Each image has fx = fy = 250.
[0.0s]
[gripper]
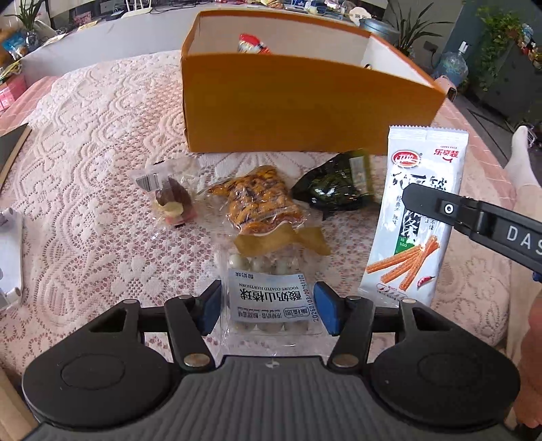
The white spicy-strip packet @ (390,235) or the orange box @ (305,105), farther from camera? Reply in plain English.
I'd go with the orange box.
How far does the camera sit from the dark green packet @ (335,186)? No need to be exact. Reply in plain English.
About 23 centimeters from the camera.
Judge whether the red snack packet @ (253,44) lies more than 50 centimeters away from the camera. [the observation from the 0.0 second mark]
no
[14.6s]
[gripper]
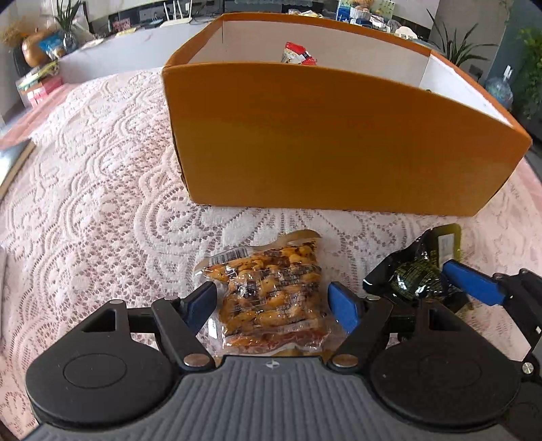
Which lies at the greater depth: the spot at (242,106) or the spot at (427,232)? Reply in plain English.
It would be the spot at (427,232).
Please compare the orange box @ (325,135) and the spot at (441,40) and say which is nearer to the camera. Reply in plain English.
That's the orange box @ (325,135).
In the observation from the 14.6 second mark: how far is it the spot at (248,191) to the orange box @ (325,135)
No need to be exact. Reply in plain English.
Best guess: 7 centimeters.
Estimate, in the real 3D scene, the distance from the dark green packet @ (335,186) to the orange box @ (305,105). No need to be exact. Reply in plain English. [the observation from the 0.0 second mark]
It comes to 8 centimeters.
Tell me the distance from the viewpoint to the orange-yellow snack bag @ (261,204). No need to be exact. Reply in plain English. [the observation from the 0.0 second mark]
Roughly 20 centimeters.
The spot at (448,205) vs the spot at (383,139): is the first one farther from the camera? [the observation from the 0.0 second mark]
no
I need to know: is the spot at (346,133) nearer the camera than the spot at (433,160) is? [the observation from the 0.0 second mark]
no
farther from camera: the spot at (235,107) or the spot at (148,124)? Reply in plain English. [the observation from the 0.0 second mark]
Farther: the spot at (148,124)
